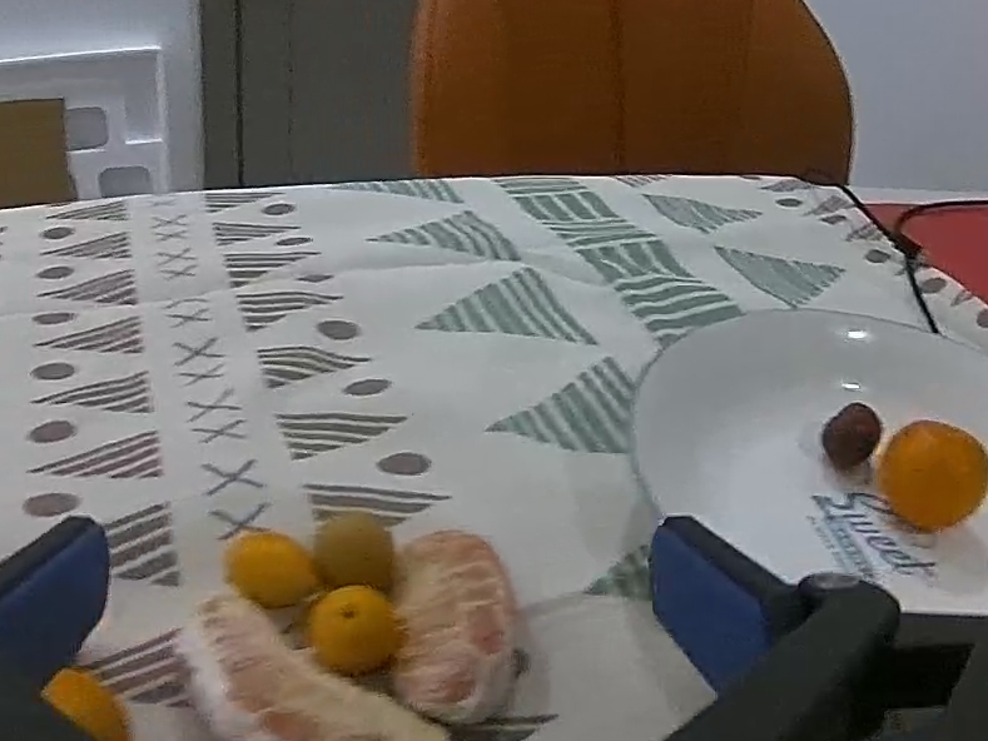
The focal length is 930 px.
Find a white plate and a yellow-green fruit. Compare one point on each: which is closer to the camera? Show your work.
White plate: at (736, 401), depth: about 34.3 cm
Yellow-green fruit: at (353, 547), depth: about 27.3 cm
Compare the depths: 27.3 < 34.3
Closer: yellow-green fruit
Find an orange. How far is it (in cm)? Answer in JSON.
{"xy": [931, 468], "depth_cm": 28.6}
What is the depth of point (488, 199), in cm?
55.2
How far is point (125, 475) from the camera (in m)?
0.315
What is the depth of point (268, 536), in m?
0.272
